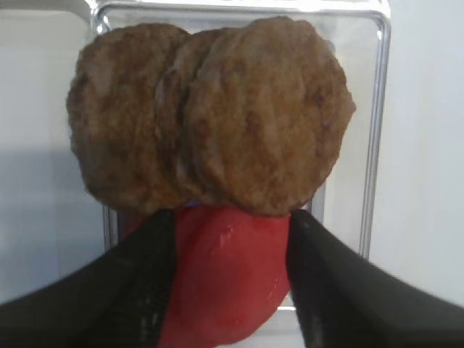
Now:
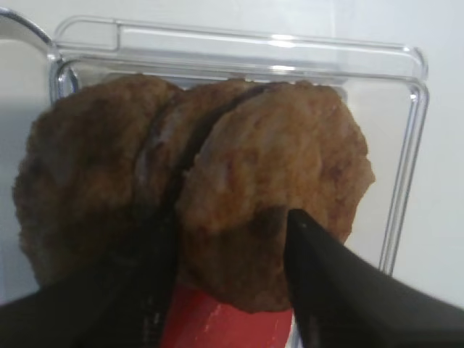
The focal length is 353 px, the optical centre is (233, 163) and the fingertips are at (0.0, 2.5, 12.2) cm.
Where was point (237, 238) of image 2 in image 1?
[234, 138]
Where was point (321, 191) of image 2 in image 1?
[307, 114]
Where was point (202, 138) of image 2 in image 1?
[203, 58]
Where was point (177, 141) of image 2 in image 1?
[186, 69]
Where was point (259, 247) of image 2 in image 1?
[253, 150]
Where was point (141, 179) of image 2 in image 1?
[160, 101]
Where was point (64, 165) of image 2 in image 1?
[102, 80]
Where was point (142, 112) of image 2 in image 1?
[159, 48]
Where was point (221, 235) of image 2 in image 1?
[219, 128]
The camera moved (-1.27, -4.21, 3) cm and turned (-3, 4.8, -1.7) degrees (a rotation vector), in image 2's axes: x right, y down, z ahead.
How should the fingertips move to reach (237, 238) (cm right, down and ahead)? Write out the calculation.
Same point in image 1: (234, 138)
Lens distortion: small
Without the rotation = (234, 138) rotated by (3, -4.8, 1.7) degrees = (205, 119)
Parallax in y = 119 - 238 = -119 px
Pixels from centre = 119 - 163 = -44 px
Depth = (focal length * move down - pixels from centre * move ahead) / parallax = (353 * (-4.21) - (-44) * 3) / (-119) = (-1486.13 - (-132)) / (-119) = -1354.13 / (-119) = 11.4 cm
Right of the camera = (x - centre x) * depth / focal length = (237 - 233) * 11.4 / 353 = 0.1 cm
Down from the camera = (y - centre y) * depth / focal length = (238 - 163) * 11.4 / 353 = 2.4 cm
Offset = (right, down, depth) - fingertips = (0.1, 2.4, 11.4) - (0.0, 2.5, 12.2) = (0.1, -0.1, -0.8) cm
Would closing now pinch that exact spot? yes
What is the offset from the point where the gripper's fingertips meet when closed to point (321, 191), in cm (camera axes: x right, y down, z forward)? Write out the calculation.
Same point in image 1: (307, 114)
Lens distortion: small
Without the rotation = (307, 114) rotated by (3, -4.8, 1.7) degrees = (279, 98)
Parallax in y = 98 - 191 = -93 px
Pixels from centre = 98 - 163 = -65 px
Depth = (focal length * move down - pixels from centre * move ahead) / parallax = (353 * (-4.21) - (-65) * 3) / (-93) = (-1486.13 - (-195)) / (-93) = -1291.13 / (-93) = 13.9 cm
Right of the camera = (x - centre x) * depth / focal length = (321 - 233) * 13.9 / 353 = 3.5 cm
Down from the camera = (y - centre y) * depth / focal length = (191 - 163) * 13.9 / 353 = 1.1 cm
Offset = (right, down, depth) - fingertips = (3.5, 1.1, 13.9) - (0.0, 2.5, 12.2) = (3.5, -1.4, 1.7) cm
Would closing now pinch that exact spot? no
